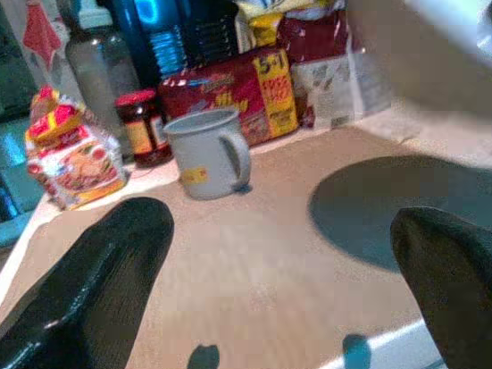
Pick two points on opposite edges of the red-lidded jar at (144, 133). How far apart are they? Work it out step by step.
True size: about 10.6 cm
Opposite edges: (133, 92), (153, 165)
Size in pixels = sqrt((153 - 133)^2 + (165 - 92)^2) = 76 px
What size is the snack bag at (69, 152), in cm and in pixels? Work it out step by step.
True size: about 13.5 cm
Opposite edges: (30, 110), (107, 194)
Size in pixels = sqrt((107 - 30)^2 + (194 - 110)^2) = 114 px
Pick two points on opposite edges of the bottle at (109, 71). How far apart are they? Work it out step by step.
True size: about 8.2 cm
Opposite edges: (78, 84), (131, 62)
Size in pixels = sqrt((131 - 78)^2 + (84 - 62)^2) = 57 px
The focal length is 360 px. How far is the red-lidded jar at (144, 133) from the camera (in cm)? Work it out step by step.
Depth = focal length * true size / size in pixels = 360 * 10.6 / 76 = 50.2 cm
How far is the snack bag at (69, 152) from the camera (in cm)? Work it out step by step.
Depth = focal length * true size / size in pixels = 360 * 13.5 / 114 = 42.6 cm
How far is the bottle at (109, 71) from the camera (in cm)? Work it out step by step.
Depth = focal length * true size / size in pixels = 360 * 8.2 / 57 = 51.8 cm
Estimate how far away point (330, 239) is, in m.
0.269
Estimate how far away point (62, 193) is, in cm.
43.1
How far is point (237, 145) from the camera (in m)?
0.330
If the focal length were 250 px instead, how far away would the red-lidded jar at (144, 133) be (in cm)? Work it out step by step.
Depth = focal length * true size / size in pixels = 250 * 10.6 / 76 = 34.9 cm
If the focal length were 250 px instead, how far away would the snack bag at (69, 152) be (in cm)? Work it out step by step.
Depth = focal length * true size / size in pixels = 250 * 13.5 / 114 = 29.6 cm
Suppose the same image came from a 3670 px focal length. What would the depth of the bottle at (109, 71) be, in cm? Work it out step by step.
Depth = focal length * true size / size in pixels = 3670 * 8.2 / 57 = 528.0 cm
